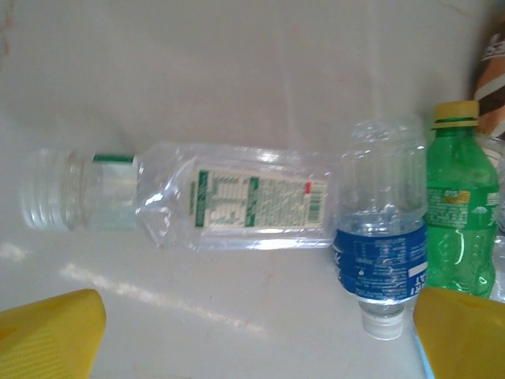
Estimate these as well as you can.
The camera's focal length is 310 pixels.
I need to move sideways to line up with the green soda bottle at (461, 229), and the move is 5.9 inches right.
Lining my fingers up with the blue-labelled bottle at (383, 253) takes a sideways move of 3.2 inches right.
Counting only the direction the gripper points, the green soda bottle at (461, 229) is ahead of the jaw tips by 4.7 inches.
